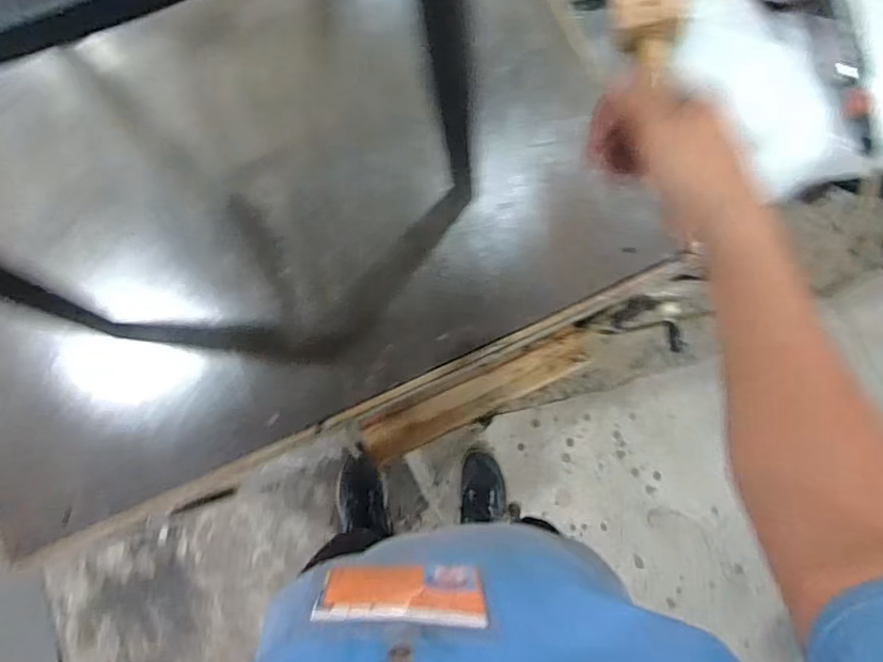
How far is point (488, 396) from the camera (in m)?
0.94
